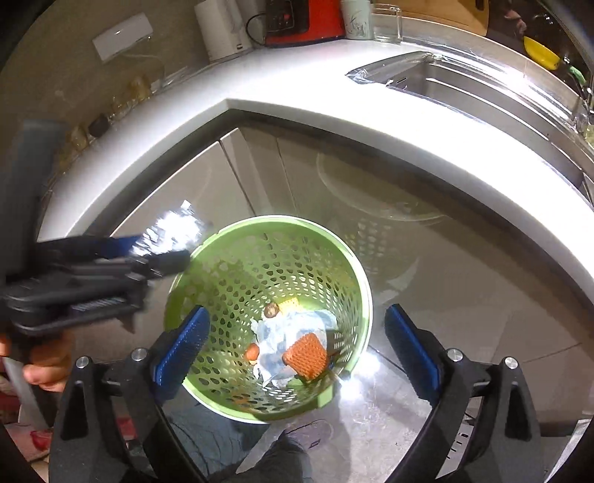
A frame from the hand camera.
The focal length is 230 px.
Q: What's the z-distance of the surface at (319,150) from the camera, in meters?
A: 0.229
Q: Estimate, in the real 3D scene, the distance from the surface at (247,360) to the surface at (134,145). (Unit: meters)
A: 0.428
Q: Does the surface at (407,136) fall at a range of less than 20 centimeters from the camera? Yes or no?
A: Yes.
